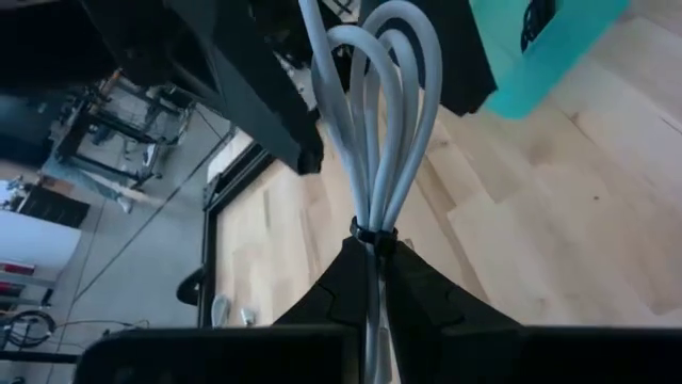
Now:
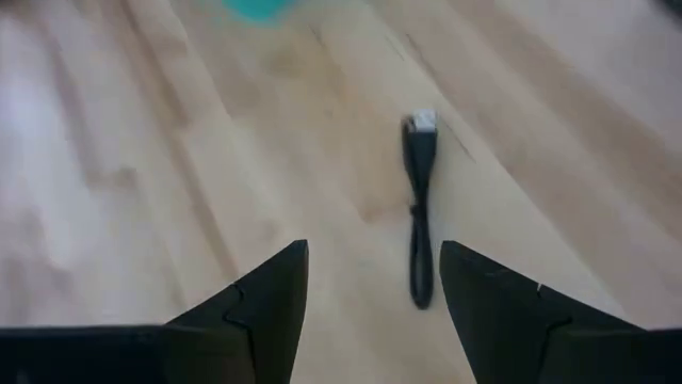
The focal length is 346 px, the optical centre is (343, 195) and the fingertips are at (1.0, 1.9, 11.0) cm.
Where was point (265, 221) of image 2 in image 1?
[536, 297]
